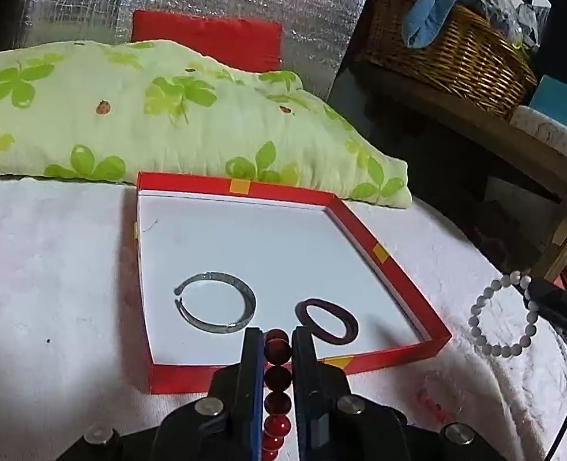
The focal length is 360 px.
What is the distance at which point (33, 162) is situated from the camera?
0.34m

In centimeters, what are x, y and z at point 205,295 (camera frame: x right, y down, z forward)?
(-6.4, 5.3, 28.1)

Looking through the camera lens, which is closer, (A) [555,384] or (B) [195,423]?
(B) [195,423]

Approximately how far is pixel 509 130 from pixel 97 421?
74.0cm

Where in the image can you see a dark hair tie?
[326,321]

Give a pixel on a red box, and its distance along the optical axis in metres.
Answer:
[383,258], 0.395 metres

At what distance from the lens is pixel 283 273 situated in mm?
340

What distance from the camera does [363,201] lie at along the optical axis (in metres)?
0.60

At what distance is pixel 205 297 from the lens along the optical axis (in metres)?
0.28

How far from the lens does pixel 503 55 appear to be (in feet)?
2.11

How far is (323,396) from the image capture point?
3.07 inches

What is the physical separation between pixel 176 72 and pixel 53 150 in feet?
0.77

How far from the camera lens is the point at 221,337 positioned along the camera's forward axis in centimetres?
25.0

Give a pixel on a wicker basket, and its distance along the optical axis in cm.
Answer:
(451, 52), 66.8 cm

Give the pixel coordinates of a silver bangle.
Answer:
(216, 301)

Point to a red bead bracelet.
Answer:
[275, 398]

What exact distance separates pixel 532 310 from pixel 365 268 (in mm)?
210

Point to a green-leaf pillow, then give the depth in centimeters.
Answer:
[134, 121], 38.9 centimeters

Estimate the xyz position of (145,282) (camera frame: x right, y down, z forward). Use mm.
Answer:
(-112, 42, 271)

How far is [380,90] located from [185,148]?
73.6cm

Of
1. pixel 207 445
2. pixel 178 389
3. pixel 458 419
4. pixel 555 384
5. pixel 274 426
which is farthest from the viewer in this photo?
pixel 555 384

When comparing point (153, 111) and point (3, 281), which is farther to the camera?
point (153, 111)

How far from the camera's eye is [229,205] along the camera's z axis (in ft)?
1.38
